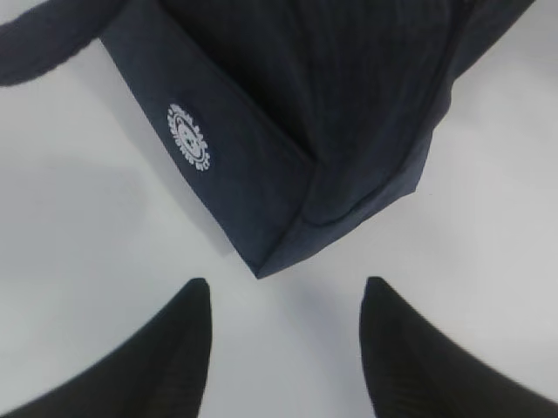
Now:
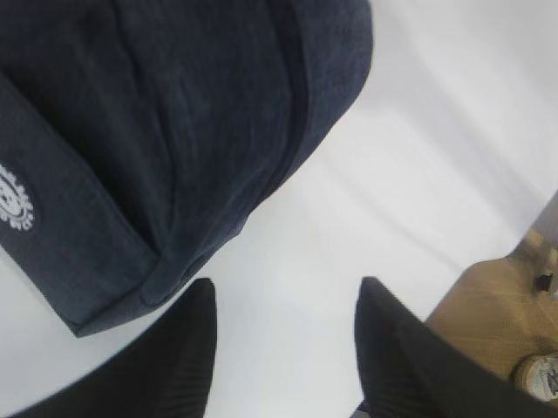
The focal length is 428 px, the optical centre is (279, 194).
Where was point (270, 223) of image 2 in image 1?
[463, 202]
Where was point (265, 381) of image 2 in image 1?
hidden
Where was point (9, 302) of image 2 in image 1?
[228, 283]
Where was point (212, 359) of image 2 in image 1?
on the gripper
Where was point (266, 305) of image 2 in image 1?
[467, 289]
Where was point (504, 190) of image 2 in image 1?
out of view
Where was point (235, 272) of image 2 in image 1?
[430, 254]
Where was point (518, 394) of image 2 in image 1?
on the gripper
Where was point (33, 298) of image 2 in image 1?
[247, 279]
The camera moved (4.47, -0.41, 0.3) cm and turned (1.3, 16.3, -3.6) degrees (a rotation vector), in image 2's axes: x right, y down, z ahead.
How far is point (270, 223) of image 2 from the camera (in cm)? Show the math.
Match in image 1: (463, 202)
Lens distortion: small
Corrected for the turn = (463, 202) rotated by (-1.3, -16.3, 3.6) degrees = (330, 218)
Parallax in x = 330 - 270 = 60 px
Pixels from centre = 330 - 279 = 51 px
Depth = (focal length * move right - pixels from centre * move ahead) / parallax = (428 * 4.47 - 51 * 0.3) / 60 = (1913.16 - 15.3) / 60 = 1897.86 / 60 = 31.6 cm
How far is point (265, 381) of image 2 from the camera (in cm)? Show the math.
Match in image 1: hidden, so can't triangulate
Depth by eye ~ 29.6 cm
